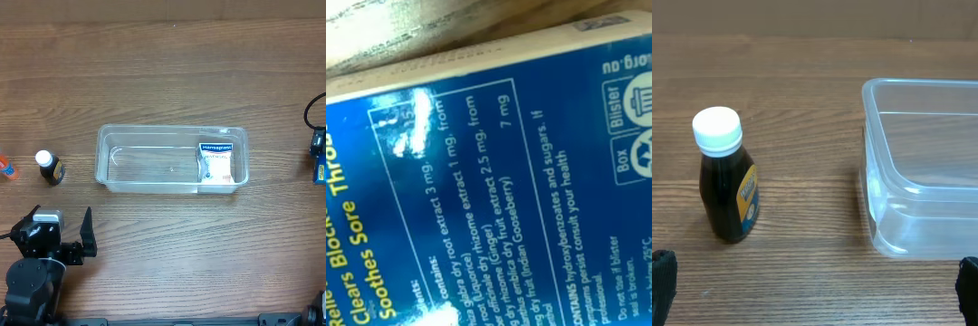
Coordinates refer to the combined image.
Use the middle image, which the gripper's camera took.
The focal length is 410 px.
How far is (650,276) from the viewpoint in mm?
76

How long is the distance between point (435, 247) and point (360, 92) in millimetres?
29

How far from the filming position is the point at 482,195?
0.069m

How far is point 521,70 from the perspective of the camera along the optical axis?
6.2cm

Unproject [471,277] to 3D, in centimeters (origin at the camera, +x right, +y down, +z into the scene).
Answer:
(-0.3, 2.1, 7.5)

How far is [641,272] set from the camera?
7.5 cm

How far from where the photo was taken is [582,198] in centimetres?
6.9

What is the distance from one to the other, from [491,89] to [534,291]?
0.127 ft

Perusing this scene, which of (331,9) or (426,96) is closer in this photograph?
(426,96)

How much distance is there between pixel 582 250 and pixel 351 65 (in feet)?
0.204

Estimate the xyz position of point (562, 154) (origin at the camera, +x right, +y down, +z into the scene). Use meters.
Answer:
(0.012, -0.001, 0.066)

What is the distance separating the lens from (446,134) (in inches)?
2.57

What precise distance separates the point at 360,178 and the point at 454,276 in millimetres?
24

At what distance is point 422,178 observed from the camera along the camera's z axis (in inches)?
2.67

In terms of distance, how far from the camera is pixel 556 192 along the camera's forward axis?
0.226 ft

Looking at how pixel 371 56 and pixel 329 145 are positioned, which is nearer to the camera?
pixel 329 145

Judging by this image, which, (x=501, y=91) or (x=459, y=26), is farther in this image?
(x=459, y=26)

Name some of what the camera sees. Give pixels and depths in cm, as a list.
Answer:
- blue box [484,216]: 7.0 cm
